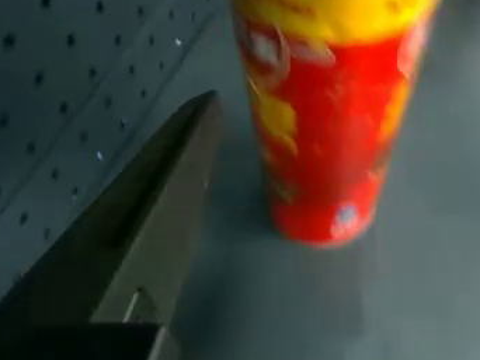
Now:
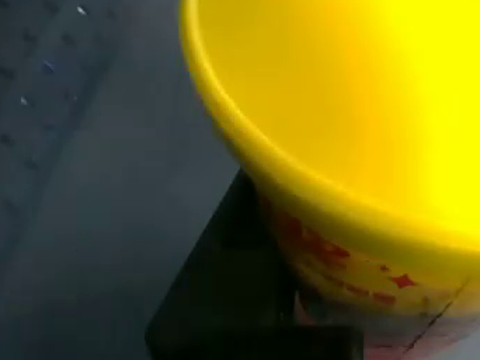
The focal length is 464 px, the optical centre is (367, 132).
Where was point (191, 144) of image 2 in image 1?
hidden
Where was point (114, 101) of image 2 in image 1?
[211, 47]
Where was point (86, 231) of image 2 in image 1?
hidden
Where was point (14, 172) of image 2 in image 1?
[129, 92]
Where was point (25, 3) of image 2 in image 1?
out of view
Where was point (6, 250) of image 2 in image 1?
[113, 155]
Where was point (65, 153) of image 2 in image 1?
[167, 84]
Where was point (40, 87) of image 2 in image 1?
[159, 23]
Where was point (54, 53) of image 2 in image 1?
out of view
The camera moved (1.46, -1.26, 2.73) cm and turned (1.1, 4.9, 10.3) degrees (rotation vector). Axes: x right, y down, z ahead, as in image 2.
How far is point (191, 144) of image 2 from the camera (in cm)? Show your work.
In image 1: hidden, so can't triangulate
Depth ~ 29.1 cm
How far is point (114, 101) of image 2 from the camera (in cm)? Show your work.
In image 1: (211, 47)
Lens distortion: small
Corrected for the turn = (211, 47) rotated by (-1.1, -4.9, -10.3) degrees = (154, 87)
Shift in x = 154 - 114 = 40 px
Pixels from centre = 154 - 367 = -213 px
Depth = (focal length * move right - pixels from centre * move ahead) / shift = (464 * 1.46 - (-213) * 2.73) / 40 = (677.44 - (-581.49)) / 40 = 1258.93 / 40 = 31.5 cm
